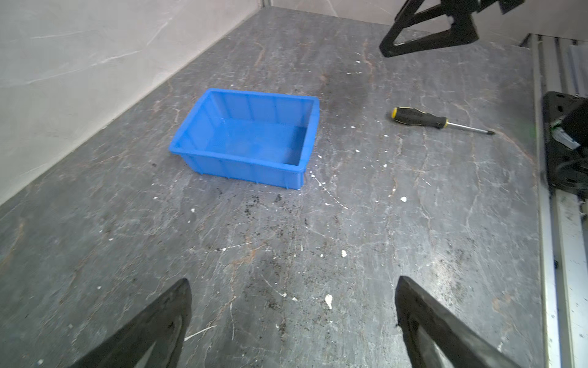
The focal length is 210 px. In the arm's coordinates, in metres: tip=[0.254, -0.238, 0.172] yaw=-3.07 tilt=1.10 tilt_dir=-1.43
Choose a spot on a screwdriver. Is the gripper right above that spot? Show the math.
Screwdriver: pixel (407, 115)
Going straight down, the gripper lands at: (309, 319)
Offset right in the picture ≈ 0.183 m
Offset up in the picture ≈ 0.273 m
Picture right, in the arm's axes = (cos(yaw), sin(yaw)) = (cos(-3.07), sin(-3.07)) = (-0.997, -0.072)
Picture up, in the arm's axes = (-sin(yaw), cos(yaw)) = (0.072, -0.997)
Move = offset right × picture right + offset up × picture up = 0.183 × (-0.997, -0.072) + 0.273 × (0.072, -0.997) = (-0.163, -0.285) m
Target = tip + move = (0.254, -0.238) + (-0.163, -0.285) = (0.091, -0.523) m
Length of the move = √((-0.163)² + (-0.285)²) = 0.328 m
Lined up (within 0.02 m)? 0.328 ≥ 0.02, so no
